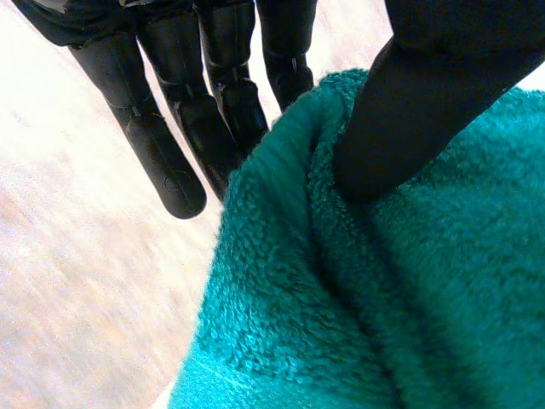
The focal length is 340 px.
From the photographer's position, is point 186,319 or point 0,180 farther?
point 186,319

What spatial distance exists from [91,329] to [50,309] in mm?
72

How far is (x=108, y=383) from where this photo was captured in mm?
581

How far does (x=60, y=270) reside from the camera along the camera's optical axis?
55.0 centimetres

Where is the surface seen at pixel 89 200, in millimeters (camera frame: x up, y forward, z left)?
(11, 567, 313)

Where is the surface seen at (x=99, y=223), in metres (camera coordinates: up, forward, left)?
(-0.028, 0.572, 0.299)

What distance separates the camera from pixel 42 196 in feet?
1.770

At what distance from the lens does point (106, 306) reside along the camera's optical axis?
0.575m

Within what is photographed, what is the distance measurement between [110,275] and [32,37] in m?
0.409

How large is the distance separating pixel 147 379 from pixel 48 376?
0.157 meters

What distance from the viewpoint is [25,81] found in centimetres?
53.4

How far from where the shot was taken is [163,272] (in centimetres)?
61.1

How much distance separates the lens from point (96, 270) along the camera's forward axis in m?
0.570

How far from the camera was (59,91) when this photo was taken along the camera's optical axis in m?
0.551

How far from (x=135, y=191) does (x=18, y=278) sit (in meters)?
0.225

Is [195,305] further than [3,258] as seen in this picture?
Yes

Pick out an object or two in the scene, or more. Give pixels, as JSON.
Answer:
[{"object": "towel", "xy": [383, 282]}]
